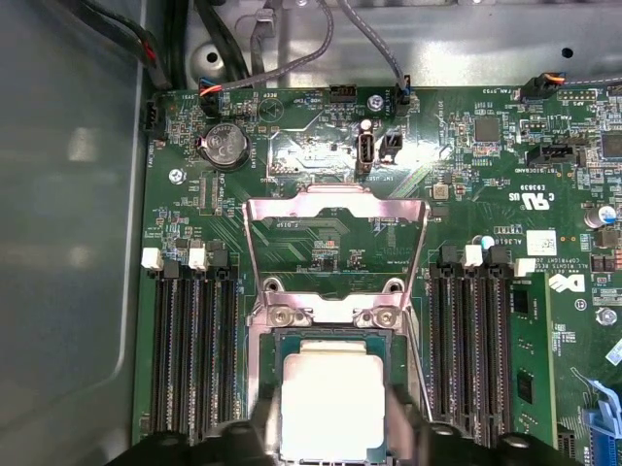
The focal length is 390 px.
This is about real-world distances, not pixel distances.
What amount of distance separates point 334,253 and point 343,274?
10 millimetres

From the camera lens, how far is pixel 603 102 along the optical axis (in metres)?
0.178

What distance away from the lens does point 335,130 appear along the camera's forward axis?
0.600ft

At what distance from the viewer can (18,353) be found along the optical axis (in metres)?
0.114

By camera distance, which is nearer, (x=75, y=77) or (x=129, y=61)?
(x=75, y=77)

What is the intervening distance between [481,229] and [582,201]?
4.8 cm

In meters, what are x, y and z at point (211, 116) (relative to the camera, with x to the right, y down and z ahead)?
(-0.049, -0.059, 0.186)

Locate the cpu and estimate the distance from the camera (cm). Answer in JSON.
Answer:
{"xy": [331, 379], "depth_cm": 16.3}

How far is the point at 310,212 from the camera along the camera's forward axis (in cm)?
12.7

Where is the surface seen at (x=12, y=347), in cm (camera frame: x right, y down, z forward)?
(-8.8, 3.2, 11.1)

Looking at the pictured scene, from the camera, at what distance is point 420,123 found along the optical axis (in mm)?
181

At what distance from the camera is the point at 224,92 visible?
0.188 meters

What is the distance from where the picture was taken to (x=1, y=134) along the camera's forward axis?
10.7cm

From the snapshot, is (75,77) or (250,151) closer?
(75,77)

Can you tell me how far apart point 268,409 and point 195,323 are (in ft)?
0.211

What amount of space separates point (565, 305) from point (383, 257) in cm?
8.3

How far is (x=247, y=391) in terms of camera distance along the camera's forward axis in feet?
0.559
